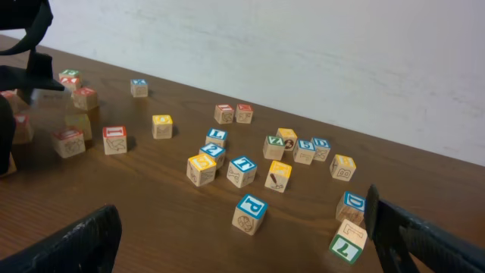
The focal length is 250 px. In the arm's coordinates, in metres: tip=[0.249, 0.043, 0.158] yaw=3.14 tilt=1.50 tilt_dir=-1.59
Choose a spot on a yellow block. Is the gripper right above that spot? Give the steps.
Yellow block: pixel (280, 169)
Going straight down, the gripper lands: below the image
Offset right in the image ≈ 0.082 m
Offset up in the image ≈ 0.226 m
Image right, in the arm's axes = (cos(yaw), sin(yaw)) = (cos(3.14), sin(3.14)) = (-1.000, 0.002)
Image up, in the arm's axes = (-sin(yaw), cos(yaw)) = (-0.002, -1.000)
Move = offset right · image right + offset up · image up = 0.082 · (-1.000, 0.002) + 0.226 · (-0.002, -1.000) = (-0.082, -0.226) m
Goal = tip + move = (0.249, 0.043) + (-0.082, -0.226) = (0.167, -0.183) m
Distance to move = √((-0.082)² + (-0.226)²) = 0.240 m
Lined up (within 0.02 m)? 0.240 ≥ 0.02, so no
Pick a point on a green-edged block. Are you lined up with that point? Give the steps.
Green-edged block: pixel (344, 249)
Going straight down, the gripper lands: below the image
Offset right in the image ≈ 0.149 m
Offset up in the image ≈ 0.119 m
Image right, in the arm's axes = (cos(yaw), sin(yaw)) = (cos(3.14), sin(3.14)) = (-1.000, 0.002)
Image up, in the arm's axes = (-sin(yaw), cos(yaw)) = (-0.002, -1.000)
Move = offset right · image right + offset up · image up = 0.149 · (-1.000, 0.002) + 0.119 · (-0.002, -1.000) = (-0.149, -0.119) m
Goal = tip + move = (0.249, 0.043) + (-0.149, -0.119) = (0.100, -0.076) m
Distance to move = √((-0.149)² + (-0.119)²) = 0.191 m
Lined up (within 0.02 m)? 0.191 ≥ 0.02, so no
